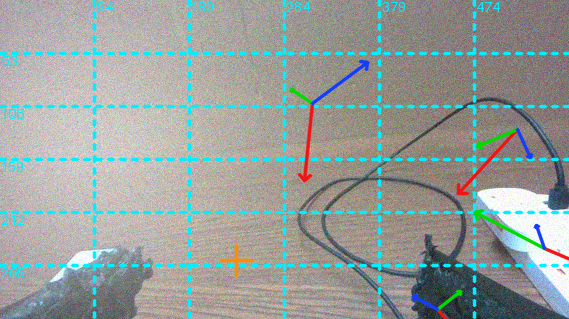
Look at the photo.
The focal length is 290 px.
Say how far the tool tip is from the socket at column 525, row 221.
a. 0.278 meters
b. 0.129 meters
a. 0.278 meters
